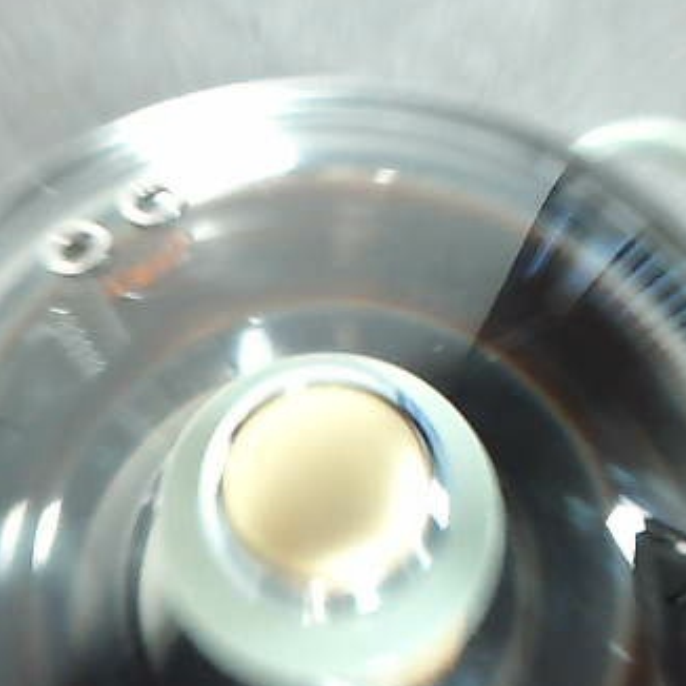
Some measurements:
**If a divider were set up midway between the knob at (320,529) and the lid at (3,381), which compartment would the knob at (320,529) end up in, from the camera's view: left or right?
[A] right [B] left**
[A] right

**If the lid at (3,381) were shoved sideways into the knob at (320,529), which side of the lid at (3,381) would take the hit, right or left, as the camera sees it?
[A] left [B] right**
[B] right

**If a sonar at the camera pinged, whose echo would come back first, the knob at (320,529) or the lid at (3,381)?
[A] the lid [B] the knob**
[B] the knob

